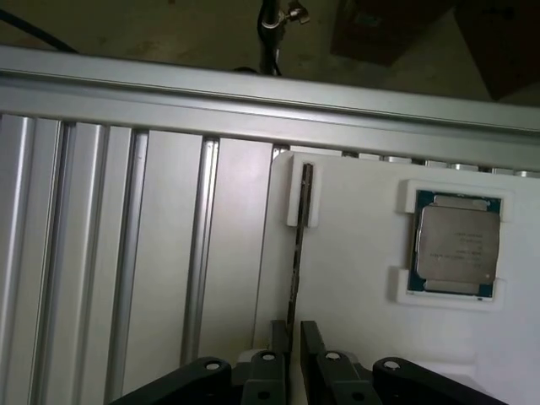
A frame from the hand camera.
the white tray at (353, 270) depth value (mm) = 180
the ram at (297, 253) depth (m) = 0.171
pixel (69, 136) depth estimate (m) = 0.185
